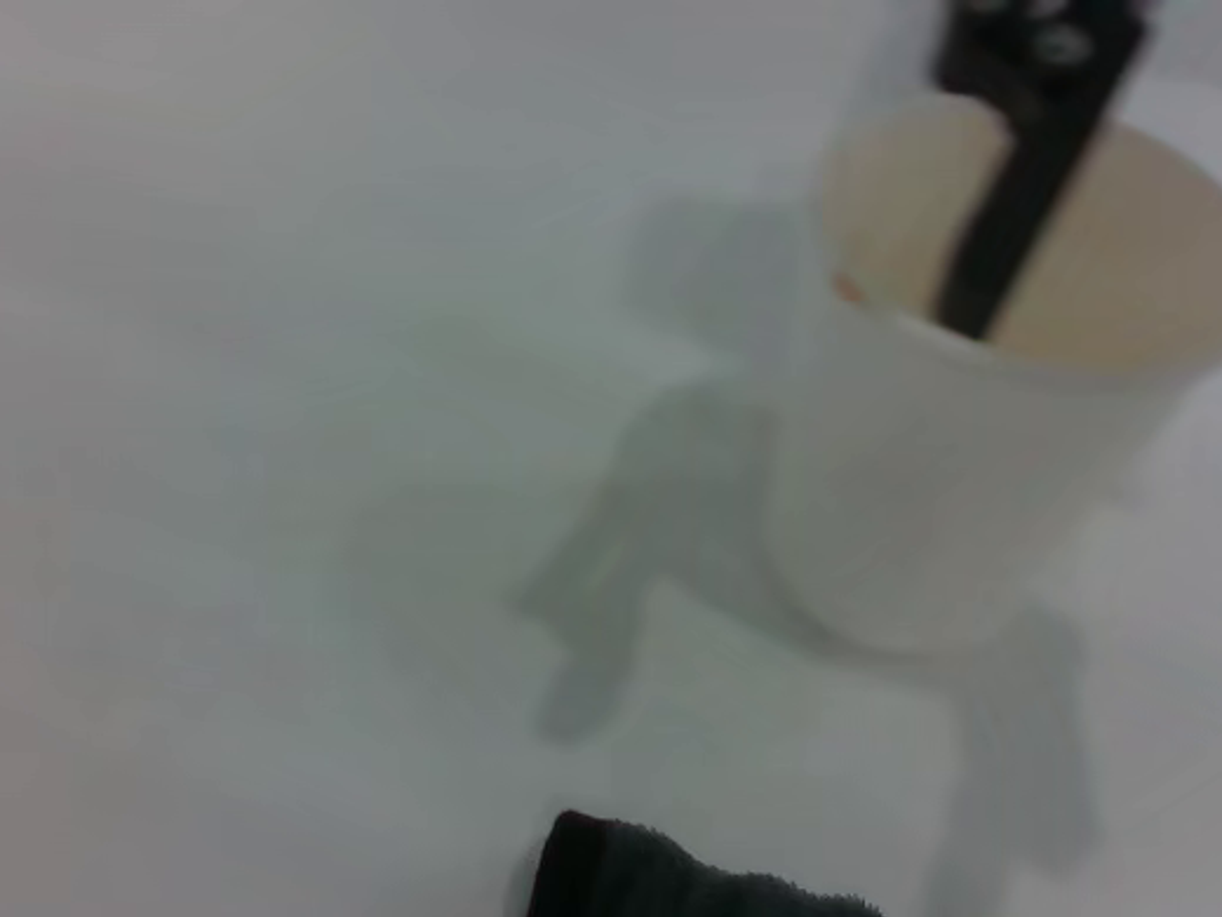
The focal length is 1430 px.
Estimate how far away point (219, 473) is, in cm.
28.8
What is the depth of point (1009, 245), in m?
0.223
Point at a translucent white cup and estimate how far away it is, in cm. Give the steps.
Position in the image: (941, 457)
Edge pixels: (805, 356), (1170, 412)
Size in the image = sqrt((1170 - 805)**2 + (412 - 356)**2) = 369 px
Actual size ~ 5.6 cm
Distance = focal length * actual size / size in the image = 1430 * 5.6 / 369 = 21.7 cm
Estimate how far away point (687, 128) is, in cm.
37.4
